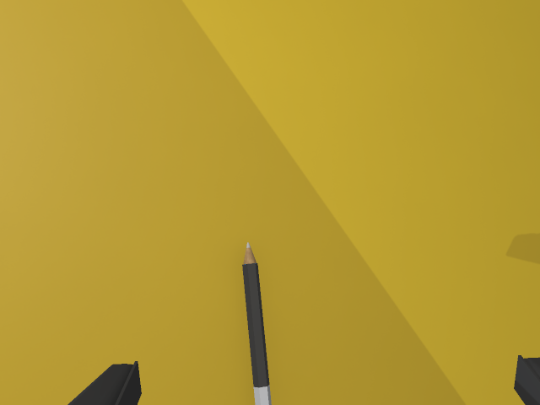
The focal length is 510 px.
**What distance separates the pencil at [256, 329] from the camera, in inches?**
The camera is 8.9 in from the pencil at [256, 329].

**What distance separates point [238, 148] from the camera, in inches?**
The camera is 9.6 in from point [238, 148].

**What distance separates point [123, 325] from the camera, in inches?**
The camera is 8.7 in from point [123, 325].

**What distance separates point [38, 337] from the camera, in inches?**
The camera is 8.3 in from point [38, 337].

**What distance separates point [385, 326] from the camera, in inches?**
The camera is 9.7 in from point [385, 326].

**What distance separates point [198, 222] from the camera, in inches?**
The camera is 9.2 in from point [198, 222].

